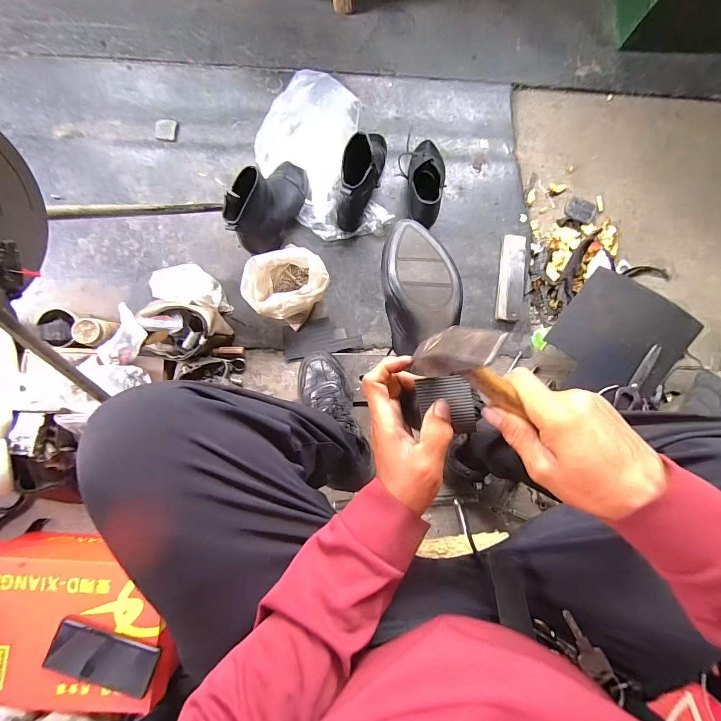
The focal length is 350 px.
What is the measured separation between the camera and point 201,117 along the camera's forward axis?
28.22 inches

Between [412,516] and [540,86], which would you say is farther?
[540,86]

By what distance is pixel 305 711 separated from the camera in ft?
0.838

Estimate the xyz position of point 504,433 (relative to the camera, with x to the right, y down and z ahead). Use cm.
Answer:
(12.0, 6.1, 28.9)

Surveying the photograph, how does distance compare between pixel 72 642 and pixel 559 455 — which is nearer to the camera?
pixel 559 455

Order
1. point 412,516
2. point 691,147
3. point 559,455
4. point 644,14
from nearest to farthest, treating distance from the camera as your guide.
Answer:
point 559,455, point 412,516, point 644,14, point 691,147

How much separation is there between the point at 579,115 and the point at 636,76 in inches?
5.81

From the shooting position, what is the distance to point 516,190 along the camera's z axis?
2.494 ft

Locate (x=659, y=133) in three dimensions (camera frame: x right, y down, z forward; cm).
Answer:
(67.1, -51.1, 77.8)

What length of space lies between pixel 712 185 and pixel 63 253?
1375mm

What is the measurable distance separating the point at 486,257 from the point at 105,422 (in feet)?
2.367

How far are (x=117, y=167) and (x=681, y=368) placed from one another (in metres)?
1.258

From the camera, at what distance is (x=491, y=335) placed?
228 millimetres

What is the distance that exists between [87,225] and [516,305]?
88.6cm

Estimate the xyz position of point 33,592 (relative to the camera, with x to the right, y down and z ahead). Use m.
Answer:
(-0.500, 0.355, 0.530)

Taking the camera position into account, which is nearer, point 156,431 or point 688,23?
point 156,431

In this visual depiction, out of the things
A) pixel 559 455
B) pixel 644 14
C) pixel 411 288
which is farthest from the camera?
pixel 644 14

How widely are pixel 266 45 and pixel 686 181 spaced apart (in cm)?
95.8

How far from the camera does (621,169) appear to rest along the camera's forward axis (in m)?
0.773

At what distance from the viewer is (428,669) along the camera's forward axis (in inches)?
9.40

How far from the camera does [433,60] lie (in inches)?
29.22

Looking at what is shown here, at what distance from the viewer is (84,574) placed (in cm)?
53.6

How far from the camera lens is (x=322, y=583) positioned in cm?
28.5
